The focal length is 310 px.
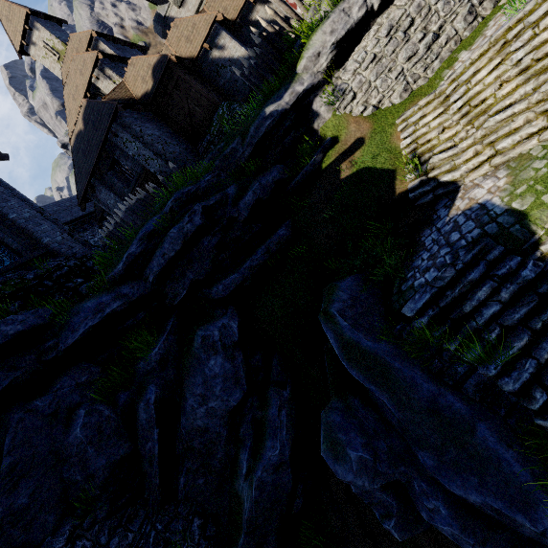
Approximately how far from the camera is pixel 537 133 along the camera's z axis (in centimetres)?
681

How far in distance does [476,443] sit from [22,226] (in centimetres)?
1495

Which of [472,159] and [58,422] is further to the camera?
[472,159]

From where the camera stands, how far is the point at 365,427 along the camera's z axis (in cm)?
600

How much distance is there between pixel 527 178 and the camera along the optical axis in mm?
6425

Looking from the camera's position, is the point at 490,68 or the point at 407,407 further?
the point at 490,68

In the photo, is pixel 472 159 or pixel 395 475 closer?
pixel 395 475

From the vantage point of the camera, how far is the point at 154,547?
7.56m

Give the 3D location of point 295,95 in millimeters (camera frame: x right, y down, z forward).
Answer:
(795, -6781, 11437)

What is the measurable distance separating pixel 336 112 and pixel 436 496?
39.2 ft

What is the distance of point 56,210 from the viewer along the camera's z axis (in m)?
28.2

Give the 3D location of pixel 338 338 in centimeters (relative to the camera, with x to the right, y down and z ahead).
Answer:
(142, 142, 689)

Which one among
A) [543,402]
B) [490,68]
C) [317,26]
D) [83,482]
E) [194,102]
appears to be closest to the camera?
[543,402]

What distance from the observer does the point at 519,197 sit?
6.34 metres

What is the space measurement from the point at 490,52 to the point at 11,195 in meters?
16.8

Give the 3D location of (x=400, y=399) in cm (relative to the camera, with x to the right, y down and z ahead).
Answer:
(234, 233, 585)

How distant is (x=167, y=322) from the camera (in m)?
9.69

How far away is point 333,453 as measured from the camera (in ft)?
18.9

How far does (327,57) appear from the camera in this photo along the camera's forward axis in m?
11.1

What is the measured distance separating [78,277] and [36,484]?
6.41 metres

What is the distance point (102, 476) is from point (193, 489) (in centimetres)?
242

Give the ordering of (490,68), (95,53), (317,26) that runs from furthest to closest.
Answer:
(95,53), (317,26), (490,68)

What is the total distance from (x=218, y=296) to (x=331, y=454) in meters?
5.91
